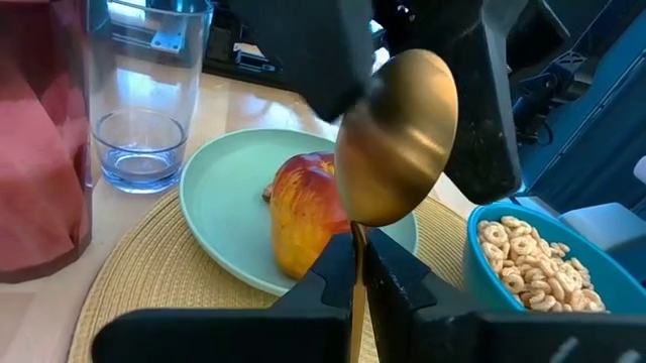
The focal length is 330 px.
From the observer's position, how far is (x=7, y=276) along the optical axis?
0.174 m

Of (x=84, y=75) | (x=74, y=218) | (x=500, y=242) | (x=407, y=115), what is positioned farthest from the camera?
(x=500, y=242)

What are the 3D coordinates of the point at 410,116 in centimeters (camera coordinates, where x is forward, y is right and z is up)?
(7.4, 1.9, 1.6)

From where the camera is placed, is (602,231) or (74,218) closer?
(74,218)

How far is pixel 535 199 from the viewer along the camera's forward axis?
239.1 cm

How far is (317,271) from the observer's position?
0.074m

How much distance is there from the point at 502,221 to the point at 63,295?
1.070 ft

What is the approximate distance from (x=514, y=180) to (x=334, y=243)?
52 millimetres

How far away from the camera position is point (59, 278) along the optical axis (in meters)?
0.193

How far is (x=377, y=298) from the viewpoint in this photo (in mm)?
82

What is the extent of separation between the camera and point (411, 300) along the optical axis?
61 mm

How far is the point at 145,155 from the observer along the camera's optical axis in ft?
0.817

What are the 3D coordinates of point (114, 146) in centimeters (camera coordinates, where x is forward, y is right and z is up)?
(23.8, -15.5, 2.8)

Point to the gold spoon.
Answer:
(397,136)

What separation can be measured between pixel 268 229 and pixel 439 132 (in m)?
0.207

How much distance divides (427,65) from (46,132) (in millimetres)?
149

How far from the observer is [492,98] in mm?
95

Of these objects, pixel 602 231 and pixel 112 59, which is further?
pixel 602 231
